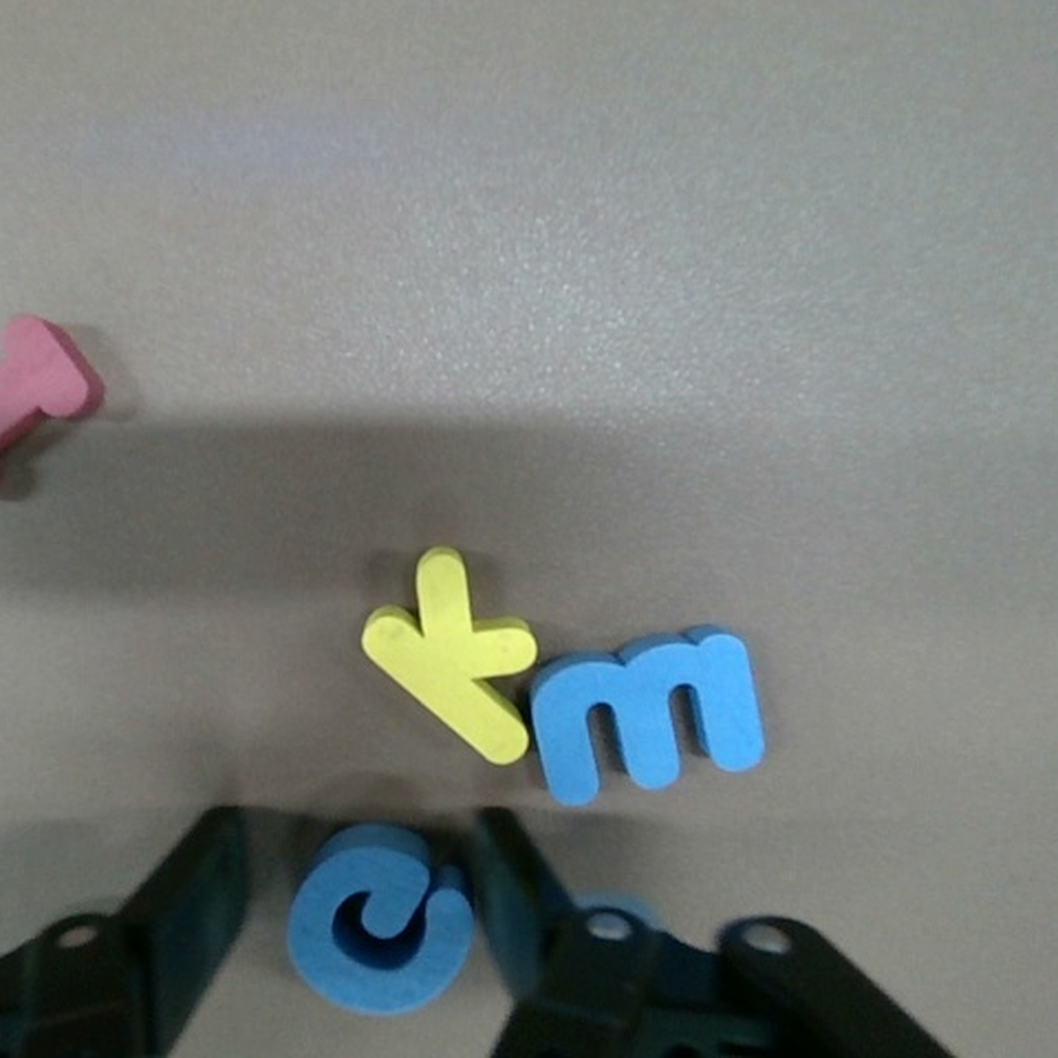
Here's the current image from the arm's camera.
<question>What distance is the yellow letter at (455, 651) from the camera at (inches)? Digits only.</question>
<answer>5.4</answer>
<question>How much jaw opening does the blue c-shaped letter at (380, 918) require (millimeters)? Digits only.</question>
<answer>30</answer>
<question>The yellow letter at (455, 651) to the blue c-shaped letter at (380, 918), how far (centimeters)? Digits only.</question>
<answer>4.8</answer>
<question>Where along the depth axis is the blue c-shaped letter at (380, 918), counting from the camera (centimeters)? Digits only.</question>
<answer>14.3</answer>
